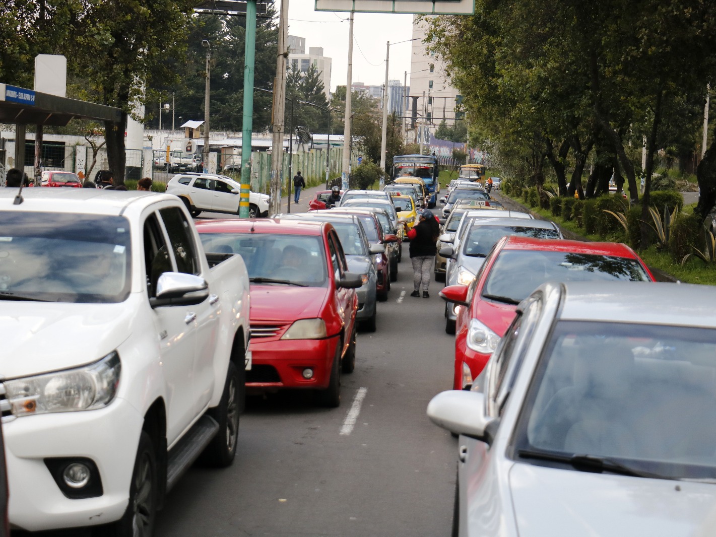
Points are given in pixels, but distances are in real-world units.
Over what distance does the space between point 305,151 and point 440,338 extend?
56177 mm

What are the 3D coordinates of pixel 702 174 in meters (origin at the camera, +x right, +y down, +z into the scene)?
(8.47, -2.32, 24.04)

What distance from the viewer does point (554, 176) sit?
77186 millimetres

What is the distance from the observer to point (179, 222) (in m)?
6.40

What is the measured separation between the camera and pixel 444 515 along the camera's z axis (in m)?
6.10

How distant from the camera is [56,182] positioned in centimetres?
4020

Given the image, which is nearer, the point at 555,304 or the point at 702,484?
the point at 702,484

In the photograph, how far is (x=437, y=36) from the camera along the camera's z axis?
4264cm

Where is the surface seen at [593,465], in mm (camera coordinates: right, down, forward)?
(835, 699, 3469)

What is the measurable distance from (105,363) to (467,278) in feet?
31.7

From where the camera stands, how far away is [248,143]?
2099 centimetres

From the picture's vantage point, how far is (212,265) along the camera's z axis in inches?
287

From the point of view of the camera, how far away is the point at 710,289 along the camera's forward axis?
183 inches

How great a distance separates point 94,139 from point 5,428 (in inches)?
2273

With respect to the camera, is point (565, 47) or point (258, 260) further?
point (565, 47)

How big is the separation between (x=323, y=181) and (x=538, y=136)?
3279 cm

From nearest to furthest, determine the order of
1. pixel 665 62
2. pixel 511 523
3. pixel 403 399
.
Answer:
1. pixel 511 523
2. pixel 403 399
3. pixel 665 62

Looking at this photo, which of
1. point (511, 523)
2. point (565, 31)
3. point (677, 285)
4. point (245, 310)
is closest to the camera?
point (511, 523)

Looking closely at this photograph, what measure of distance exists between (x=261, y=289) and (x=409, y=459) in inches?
104

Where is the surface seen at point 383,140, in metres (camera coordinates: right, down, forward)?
(1.69, -8.58, 65.46)

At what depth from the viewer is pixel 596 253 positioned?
9293mm

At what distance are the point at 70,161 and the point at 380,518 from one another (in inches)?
1965

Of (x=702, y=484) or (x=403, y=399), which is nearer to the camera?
(x=702, y=484)
